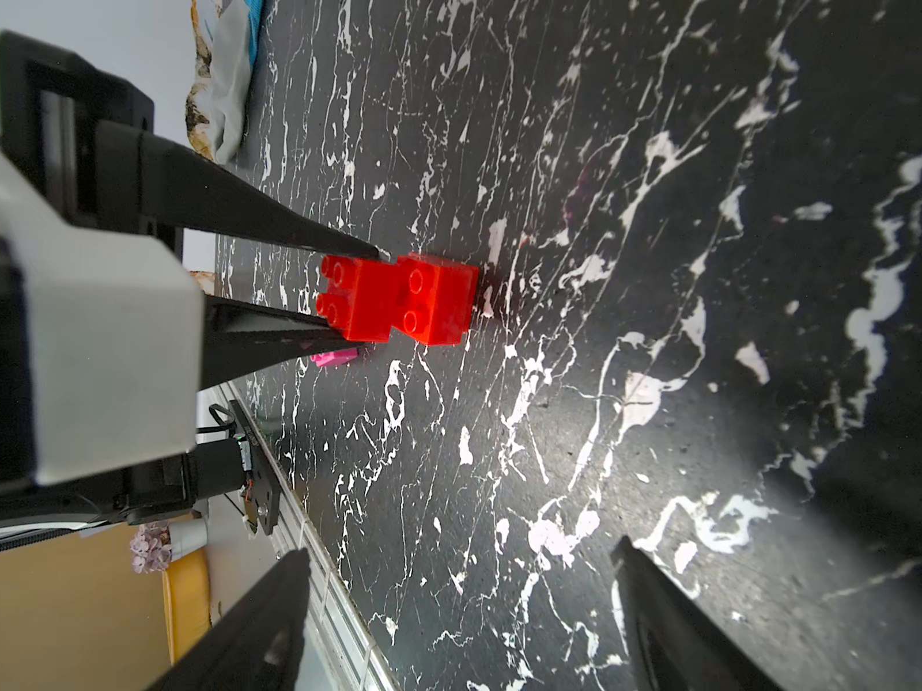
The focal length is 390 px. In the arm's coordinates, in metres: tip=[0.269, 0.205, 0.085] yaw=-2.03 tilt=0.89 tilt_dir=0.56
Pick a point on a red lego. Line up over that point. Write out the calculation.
Red lego: at (432, 318)
Spot straight below the gripper: (612, 489)
Gap right in the picture ≈ -0.060 m
Gap up in the picture ≈ 0.060 m
Picture right, in the arm's axes = (cos(yaw), sin(yaw)) = (cos(-2.03), sin(-2.03)) = (-0.443, -0.896)
Picture up, in the arm's axes = (-sin(yaw), cos(yaw)) = (0.896, -0.443)
Move = gap right × picture right + gap up × picture up = -0.060 × (-0.443, -0.896) + 0.060 × (0.896, -0.443) = (0.080, 0.027) m
New position = tip + move = (0.269, 0.205) + (0.080, 0.027) = (0.349, 0.232) m
Distance to move = √(0.080² + 0.027²) = 0.084 m
Lined up before the move (within 0.02 m)? 0.084 ≥ 0.02, so no
